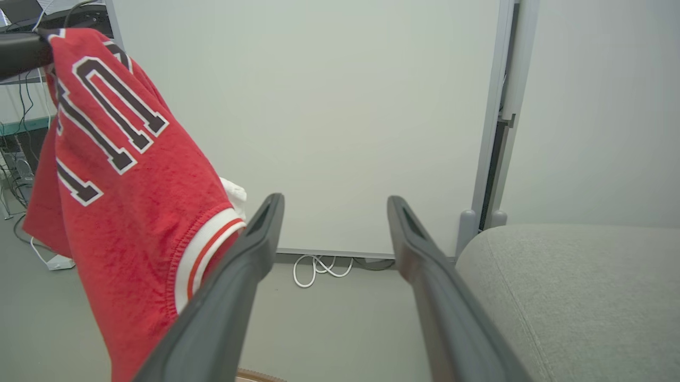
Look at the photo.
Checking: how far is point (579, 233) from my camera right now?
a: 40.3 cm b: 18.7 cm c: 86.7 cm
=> a: 40.3 cm
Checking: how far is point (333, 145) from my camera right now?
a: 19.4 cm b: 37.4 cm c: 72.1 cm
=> c: 72.1 cm
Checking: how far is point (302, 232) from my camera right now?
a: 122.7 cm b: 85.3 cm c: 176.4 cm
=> b: 85.3 cm
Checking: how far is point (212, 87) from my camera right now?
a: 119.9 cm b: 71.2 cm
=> b: 71.2 cm
